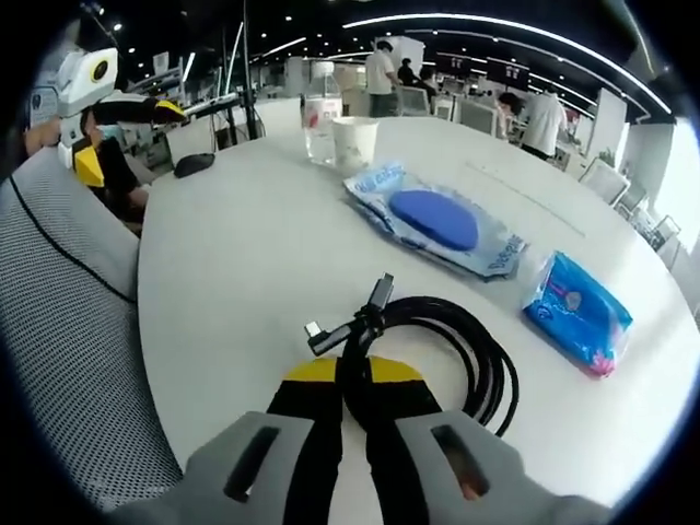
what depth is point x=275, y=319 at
15.3cm.
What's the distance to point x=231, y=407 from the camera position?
10.3cm.
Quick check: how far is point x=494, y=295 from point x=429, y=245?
7.6cm.
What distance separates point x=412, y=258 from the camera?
20.3cm.
